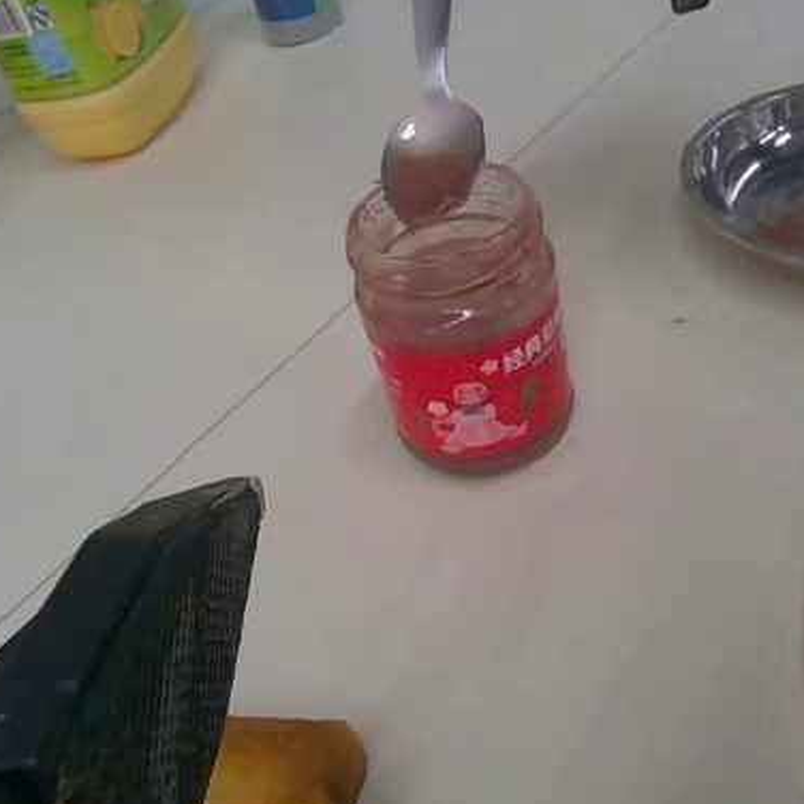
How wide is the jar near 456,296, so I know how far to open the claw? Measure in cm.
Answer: Probably around 5.4 centimetres.
